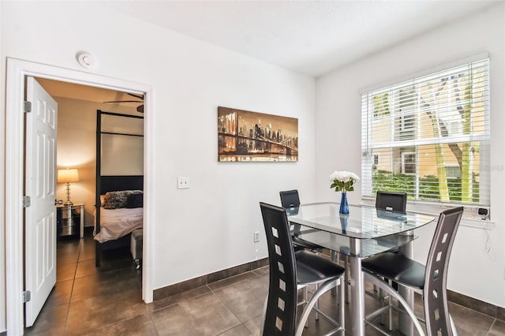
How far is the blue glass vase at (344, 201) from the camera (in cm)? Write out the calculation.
Opposite edges: (344, 191), (344, 214)
Actual size ≈ 21.1 cm
Size in the image = 214 − 191 = 23 px
Focal length ≈ 240 px
Depth = focal length × actual size ÷ size in the image = 240 × 21.1 ÷ 23 = 220.2 cm
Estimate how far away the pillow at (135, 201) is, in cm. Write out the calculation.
Opposite edges: (126, 200), (143, 200)
Actual size ≈ 28.4 cm
Size in the image = 143 − 126 = 17 px
Depth = focal length × actual size ÷ size in the image = 240 × 28.4 ÷ 17 = 400.9 cm
